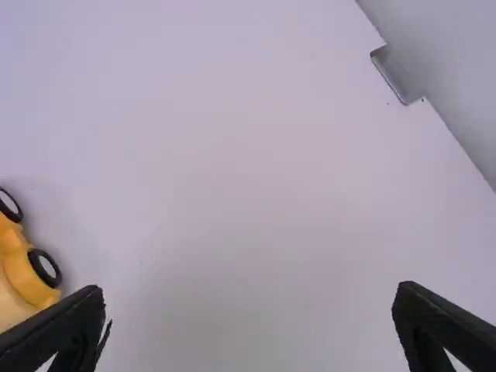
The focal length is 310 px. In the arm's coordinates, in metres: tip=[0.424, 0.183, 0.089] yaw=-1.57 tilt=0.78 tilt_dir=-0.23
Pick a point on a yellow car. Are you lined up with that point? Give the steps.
Yellow car: pixel (27, 272)
Spot straight below the gripper: (211, 291)
Gap right in the image ≈ -0.105 m
Gap up in the image ≈ 0.011 m
Image right, in the arm's axes = (cos(yaw), sin(yaw)) = (cos(-1.57), sin(-1.57)) = (0.001, -1.000)
Image up, in the arm's axes = (-sin(yaw), cos(yaw)) = (1.000, 0.001)
Move = gap right × image right + gap up × image up = -0.105 × (0.001, -1.000) + 0.011 × (1.000, 0.001) = (0.011, 0.105) m
Target = tip + move = (0.424, 0.183) + (0.011, 0.105) = (0.435, 0.288) m
Length of the move = √(0.011² + 0.105²) = 0.106 m
Lined up (within 0.02 m)? 0.106 ≥ 0.02, so no
